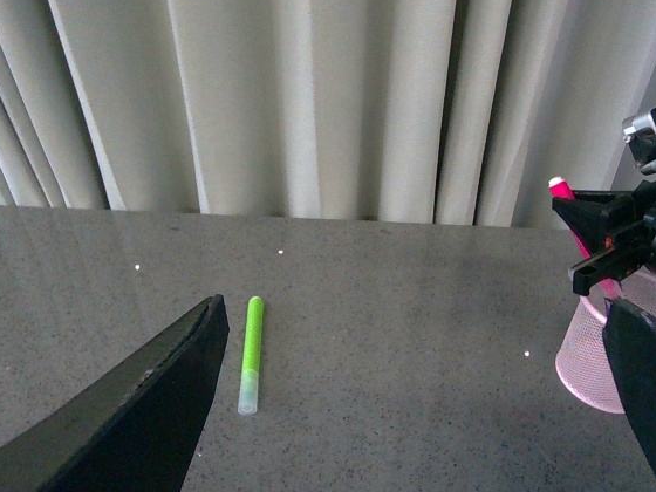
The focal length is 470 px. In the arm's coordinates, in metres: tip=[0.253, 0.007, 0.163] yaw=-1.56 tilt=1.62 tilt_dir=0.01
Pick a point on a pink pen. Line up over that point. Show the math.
Pink pen: at (561, 191)
Spot straight below the gripper: below the image
Offset right in the image: about 0.131 m
Offset up in the image: about 0.225 m
Image right, in the arm's axes = (cos(yaw), sin(yaw)) = (cos(-1.56), sin(-1.56)) = (0.011, -1.000)
Image up, in the arm's axes = (-sin(yaw), cos(yaw)) = (1.000, 0.011)
Move = offset right * image right + offset up * image up = 0.131 * (0.011, -1.000) + 0.225 * (1.000, 0.011) = (0.226, -0.129) m
Goal = tip + move = (0.253, 0.007) + (0.226, -0.129) = (0.479, -0.122) m
Distance to move = sqrt(0.226^2 + (-0.129)^2) = 0.260 m
Already lined up (within 0.02 m)? 0.260 >= 0.02, so no
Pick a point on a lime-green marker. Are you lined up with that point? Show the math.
Lime-green marker: at (248, 355)
Spot straight below the gripper: below the image
Offset right in the image: about -0.111 m
Offset up in the image: about 0.244 m
Image right, in the arm's axes = (cos(yaw), sin(yaw)) = (cos(-1.56), sin(-1.56)) = (0.011, -1.000)
Image up, in the arm's axes = (-sin(yaw), cos(yaw)) = (1.000, 0.011)
Move = offset right * image right + offset up * image up = -0.111 * (0.011, -1.000) + 0.244 * (1.000, 0.011) = (0.243, 0.114) m
Goal = tip + move = (0.253, 0.007) + (0.243, 0.114) = (0.496, 0.121) m
Distance to move = sqrt(0.243^2 + 0.114^2) = 0.268 m
Lined up (within 0.02 m)? 0.268 >= 0.02, so no
